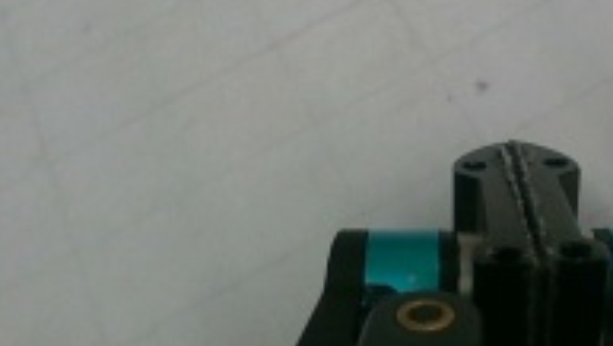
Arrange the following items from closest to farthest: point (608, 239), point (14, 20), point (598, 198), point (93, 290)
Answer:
1. point (608, 239)
2. point (598, 198)
3. point (93, 290)
4. point (14, 20)

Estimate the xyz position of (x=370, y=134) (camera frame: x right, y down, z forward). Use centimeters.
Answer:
(1.1, -0.7, 12.1)

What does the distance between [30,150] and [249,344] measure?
2.35 inches

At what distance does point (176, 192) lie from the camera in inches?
5.06

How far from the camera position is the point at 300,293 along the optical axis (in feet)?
0.374

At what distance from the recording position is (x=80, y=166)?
13.7cm

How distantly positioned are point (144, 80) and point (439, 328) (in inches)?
3.70

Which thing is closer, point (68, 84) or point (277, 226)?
point (277, 226)

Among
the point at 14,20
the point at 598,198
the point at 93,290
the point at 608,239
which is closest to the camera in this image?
the point at 608,239

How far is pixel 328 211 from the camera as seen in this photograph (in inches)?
4.65

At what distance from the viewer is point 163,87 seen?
138mm

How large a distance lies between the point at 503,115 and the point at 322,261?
3.9cm

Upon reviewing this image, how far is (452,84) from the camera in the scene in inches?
4.73

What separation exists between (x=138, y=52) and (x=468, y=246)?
0.087 metres

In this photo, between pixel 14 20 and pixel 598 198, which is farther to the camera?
pixel 14 20

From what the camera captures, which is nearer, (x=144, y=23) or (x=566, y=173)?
(x=566, y=173)

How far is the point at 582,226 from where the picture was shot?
0.103m

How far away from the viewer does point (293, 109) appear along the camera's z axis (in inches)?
5.03

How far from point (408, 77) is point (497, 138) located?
0.066ft

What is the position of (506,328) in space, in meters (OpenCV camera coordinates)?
(0.021, 0.017, 0.071)

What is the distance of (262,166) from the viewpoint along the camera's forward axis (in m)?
0.125

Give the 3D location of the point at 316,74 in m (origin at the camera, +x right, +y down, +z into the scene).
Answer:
(0.002, -0.018, 0.129)

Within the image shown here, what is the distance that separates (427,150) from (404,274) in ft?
0.137
